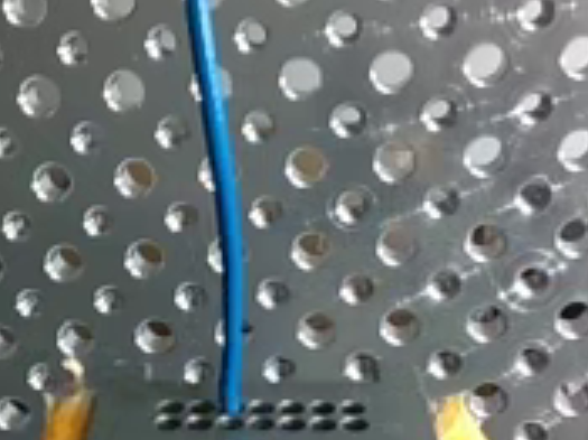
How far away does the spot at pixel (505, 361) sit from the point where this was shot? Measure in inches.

Roughly 9.5 in

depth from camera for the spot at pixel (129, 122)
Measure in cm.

Roughly 23.2 cm

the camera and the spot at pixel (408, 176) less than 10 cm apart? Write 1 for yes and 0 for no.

0

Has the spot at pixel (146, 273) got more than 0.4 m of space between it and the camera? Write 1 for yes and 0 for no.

0

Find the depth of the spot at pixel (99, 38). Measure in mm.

Roughly 227 mm

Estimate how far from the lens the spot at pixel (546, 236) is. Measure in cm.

Roughly 23.4 cm

